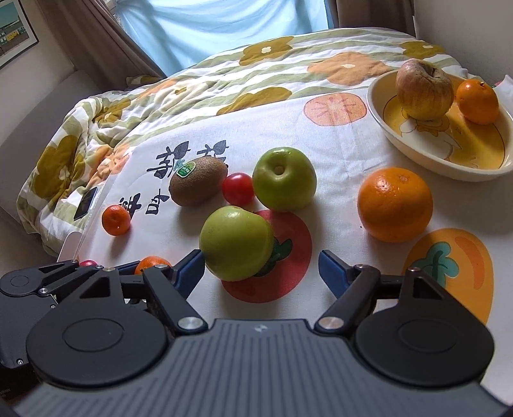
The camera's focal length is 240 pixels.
To drag the big orange at column 394, row 197 toward the centre of the photo, which way should it be pulled, left or right? left
Suppose the frame gets spun around a half turn. Would the big orange at column 394, row 197 then be to the right or left of the smooth green apple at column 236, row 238? left
Pushed sideways the short way to the frame's border, which border does the cream ceramic bowl at column 457, row 148 hit, left or right? right
Nudging the cream ceramic bowl at column 457, row 148 so it sits further from the image's vertical centre line means moving it which way, right or left? right
If the only one of the big orange at column 394, row 197 and the small red tomato at column 237, row 186 left unmoved is the one nearest the lens, is the small red tomato at column 237, row 186 left unmoved? no
